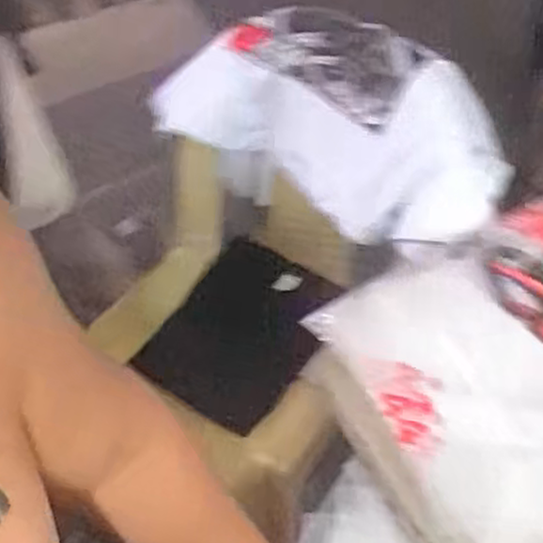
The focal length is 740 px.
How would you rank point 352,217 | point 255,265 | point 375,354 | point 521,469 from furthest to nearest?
point 255,265, point 352,217, point 375,354, point 521,469

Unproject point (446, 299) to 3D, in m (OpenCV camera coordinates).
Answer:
(0.192, 0.030, 0.807)

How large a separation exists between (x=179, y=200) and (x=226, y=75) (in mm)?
249

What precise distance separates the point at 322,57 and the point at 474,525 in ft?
2.210

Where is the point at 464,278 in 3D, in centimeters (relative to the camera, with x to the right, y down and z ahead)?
(21.9, 0.8, 83.3)

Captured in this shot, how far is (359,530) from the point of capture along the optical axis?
2.947 feet

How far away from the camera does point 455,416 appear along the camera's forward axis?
0.733 meters

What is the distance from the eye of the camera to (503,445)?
71.2 cm

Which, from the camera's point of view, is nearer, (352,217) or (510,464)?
(510,464)

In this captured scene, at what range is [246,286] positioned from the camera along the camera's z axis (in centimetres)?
128.5

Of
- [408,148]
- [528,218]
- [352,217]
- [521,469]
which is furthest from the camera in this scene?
[352,217]

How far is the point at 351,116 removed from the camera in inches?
41.34

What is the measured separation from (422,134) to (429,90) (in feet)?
0.199

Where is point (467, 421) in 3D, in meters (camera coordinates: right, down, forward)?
(0.192, 0.146, 0.729)

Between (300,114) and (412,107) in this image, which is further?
(300,114)

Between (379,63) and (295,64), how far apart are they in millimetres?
137

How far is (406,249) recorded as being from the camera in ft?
3.232

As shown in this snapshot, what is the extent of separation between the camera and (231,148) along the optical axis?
118.8cm

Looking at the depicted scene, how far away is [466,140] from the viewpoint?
98.3cm

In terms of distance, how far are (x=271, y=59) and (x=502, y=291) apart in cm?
50.7

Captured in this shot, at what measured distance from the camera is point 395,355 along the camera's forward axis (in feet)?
2.526

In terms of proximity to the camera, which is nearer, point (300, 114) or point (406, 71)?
point (406, 71)

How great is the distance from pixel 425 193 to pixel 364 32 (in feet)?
0.802
